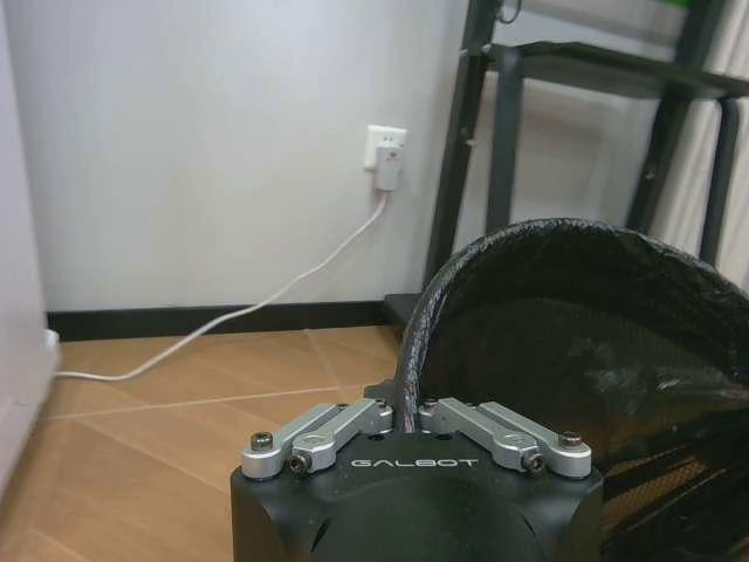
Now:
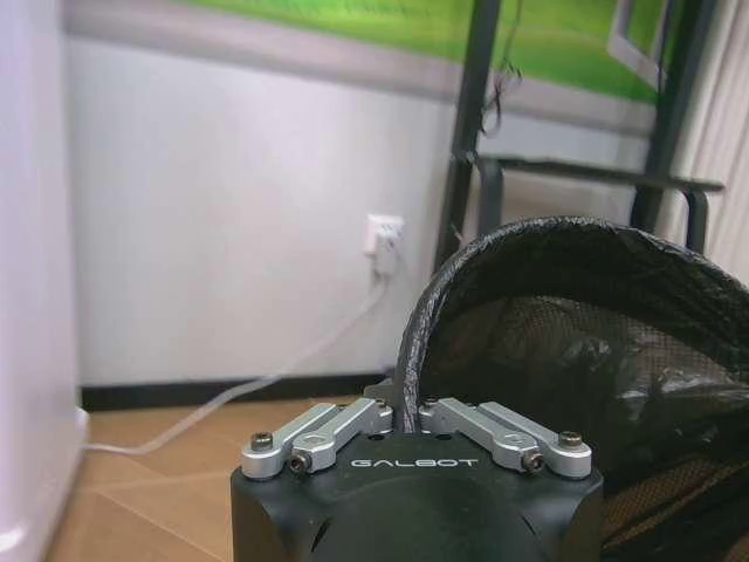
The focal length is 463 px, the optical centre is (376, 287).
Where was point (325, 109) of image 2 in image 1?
out of view
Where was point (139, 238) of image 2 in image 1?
[107, 140]
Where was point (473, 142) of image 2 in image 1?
[489, 32]
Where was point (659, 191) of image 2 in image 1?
[687, 98]
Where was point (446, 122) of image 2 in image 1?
[455, 15]
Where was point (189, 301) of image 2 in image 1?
[168, 217]
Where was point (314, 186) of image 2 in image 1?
[306, 86]
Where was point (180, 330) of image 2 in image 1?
[160, 250]
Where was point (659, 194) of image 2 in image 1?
[685, 105]
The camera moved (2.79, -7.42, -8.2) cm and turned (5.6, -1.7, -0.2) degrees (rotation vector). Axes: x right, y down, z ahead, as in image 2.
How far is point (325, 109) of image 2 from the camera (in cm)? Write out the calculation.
Same point in image 1: out of view, so can't triangulate
Depth ≈ 91.4 cm
